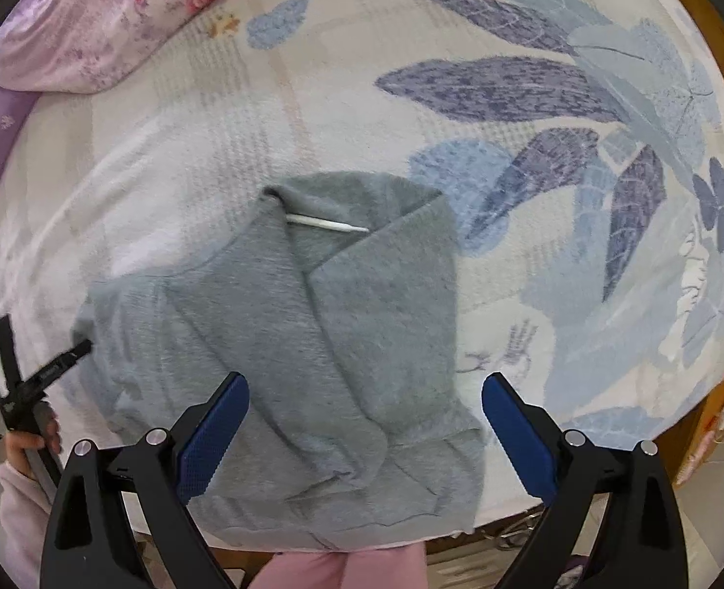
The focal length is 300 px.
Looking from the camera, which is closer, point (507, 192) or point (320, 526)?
point (507, 192)

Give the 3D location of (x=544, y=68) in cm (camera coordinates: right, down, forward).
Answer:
(16.6, -20.5, 17.7)

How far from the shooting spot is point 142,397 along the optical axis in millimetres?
262

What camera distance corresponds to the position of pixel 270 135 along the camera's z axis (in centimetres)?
21.0

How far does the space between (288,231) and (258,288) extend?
0.170 feet

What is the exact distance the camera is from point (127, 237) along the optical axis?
22.5 cm

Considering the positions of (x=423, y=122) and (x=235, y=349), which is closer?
(x=423, y=122)

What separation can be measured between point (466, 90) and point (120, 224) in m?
0.35

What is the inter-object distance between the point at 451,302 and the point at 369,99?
0.562 feet

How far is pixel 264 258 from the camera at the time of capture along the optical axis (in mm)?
221

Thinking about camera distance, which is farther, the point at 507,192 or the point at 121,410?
the point at 121,410

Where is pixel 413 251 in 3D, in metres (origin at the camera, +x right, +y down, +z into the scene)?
(0.038, -0.031, 0.214)

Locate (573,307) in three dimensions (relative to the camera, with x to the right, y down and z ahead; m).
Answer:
(0.190, 0.012, 0.221)

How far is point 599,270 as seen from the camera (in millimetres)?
212

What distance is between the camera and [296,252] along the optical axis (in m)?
0.22

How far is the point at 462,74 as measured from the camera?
188mm

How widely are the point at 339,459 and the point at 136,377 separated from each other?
241 millimetres

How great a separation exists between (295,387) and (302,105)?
0.24 m

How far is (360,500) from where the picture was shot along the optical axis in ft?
0.91

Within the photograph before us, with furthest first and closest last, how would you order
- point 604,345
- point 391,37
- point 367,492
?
point 367,492, point 604,345, point 391,37

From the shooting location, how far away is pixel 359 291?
8.75 inches

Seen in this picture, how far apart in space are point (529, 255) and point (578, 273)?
56 millimetres

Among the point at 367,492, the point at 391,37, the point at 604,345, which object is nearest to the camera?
the point at 391,37
